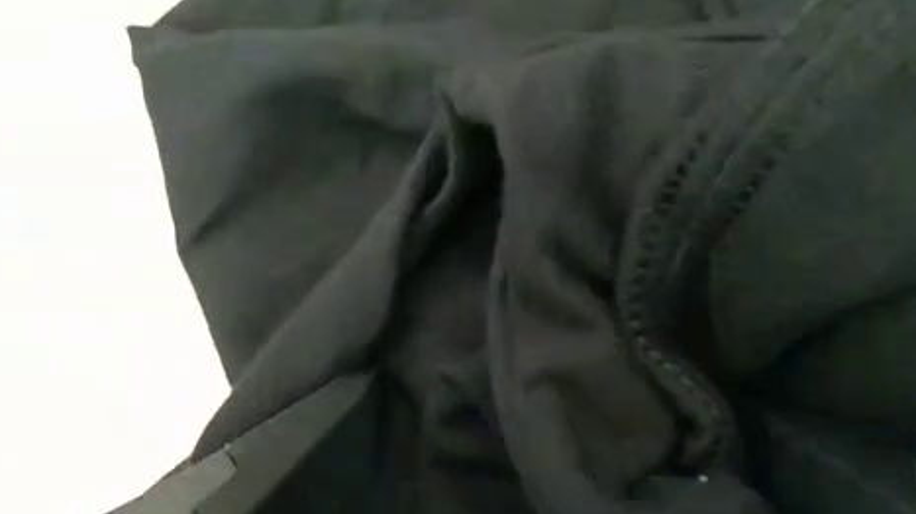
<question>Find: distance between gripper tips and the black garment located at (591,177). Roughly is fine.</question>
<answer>0.04 m</answer>
